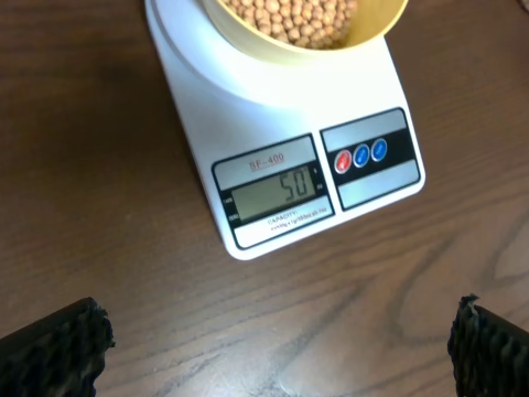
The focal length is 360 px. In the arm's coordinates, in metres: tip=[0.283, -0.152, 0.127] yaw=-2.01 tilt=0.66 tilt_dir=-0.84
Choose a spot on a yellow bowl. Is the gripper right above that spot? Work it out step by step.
Yellow bowl: at (291, 56)
Going straight down, the gripper lands at: (217, 283)
Offset right in the image ~ 0.022 m
Offset up in the image ~ 0.113 m
Image right, in the arm's axes = (cos(yaw), sin(yaw)) = (cos(-2.01), sin(-2.01)) = (-0.425, -0.905)
Image up, in the arm's axes = (-sin(yaw), cos(yaw)) = (0.905, -0.425)
Move = offset right * image right + offset up * image up = 0.022 * (-0.425, -0.905) + 0.113 * (0.905, -0.425) = (0.093, -0.068) m
Target = tip + move = (0.283, -0.152) + (0.093, -0.068) = (0.376, -0.220) m
Distance to move = sqrt(0.093**2 + (-0.068)**2) = 0.115 m
Lined up (within 0.02 m)? 0.115 >= 0.02, so no
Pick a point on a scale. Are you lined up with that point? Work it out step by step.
Scale: at (300, 131)
Going straight down, the gripper lands at: (217, 283)
Offset right in the image ~ 0.044 m
Offset up in the image ~ 0.094 m
Image right, in the arm's axes = (cos(yaw), sin(yaw)) = (cos(-2.01), sin(-2.01)) = (-0.425, -0.905)
Image up, in the arm's axes = (-sin(yaw), cos(yaw)) = (0.905, -0.425)
Move = offset right * image right + offset up * image up = 0.044 * (-0.425, -0.905) + 0.094 * (0.905, -0.425) = (0.066, -0.080) m
Target = tip + move = (0.283, -0.152) + (0.066, -0.080) = (0.349, -0.232) m
Distance to move = sqrt(0.066**2 + (-0.080)**2) = 0.104 m
Lined up (within 0.02 m)? 0.104 >= 0.02, so no
